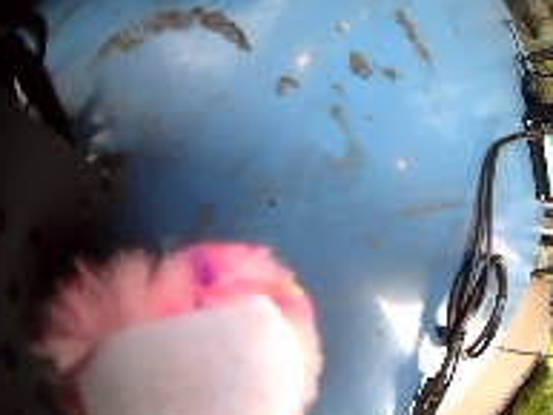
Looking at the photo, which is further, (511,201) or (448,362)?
(511,201)

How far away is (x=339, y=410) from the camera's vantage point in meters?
0.08

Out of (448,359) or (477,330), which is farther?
(477,330)

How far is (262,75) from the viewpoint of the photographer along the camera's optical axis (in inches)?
2.68

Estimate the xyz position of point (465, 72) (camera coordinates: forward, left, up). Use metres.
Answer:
(0.098, -0.125, 0.100)

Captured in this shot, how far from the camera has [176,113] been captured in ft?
0.20

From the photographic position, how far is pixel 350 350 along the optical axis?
0.265 feet

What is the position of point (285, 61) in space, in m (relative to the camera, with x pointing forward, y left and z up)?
(0.070, -0.001, 0.052)

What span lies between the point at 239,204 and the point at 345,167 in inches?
1.58

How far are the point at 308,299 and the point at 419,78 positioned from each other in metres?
0.12

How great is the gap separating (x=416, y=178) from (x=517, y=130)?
19.6 cm

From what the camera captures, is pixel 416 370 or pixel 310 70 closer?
pixel 310 70

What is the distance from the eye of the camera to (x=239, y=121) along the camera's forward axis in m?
0.07

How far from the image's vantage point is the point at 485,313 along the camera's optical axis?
0.12 metres

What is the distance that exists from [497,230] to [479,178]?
60mm

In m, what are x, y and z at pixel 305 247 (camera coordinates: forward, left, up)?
(0.074, -0.010, -0.014)

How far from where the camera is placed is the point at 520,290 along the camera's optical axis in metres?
0.15

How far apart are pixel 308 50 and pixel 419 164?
0.07 m

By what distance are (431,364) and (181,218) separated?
0.17 meters

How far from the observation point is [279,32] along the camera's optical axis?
0.07 meters

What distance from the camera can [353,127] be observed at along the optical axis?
0.08 meters
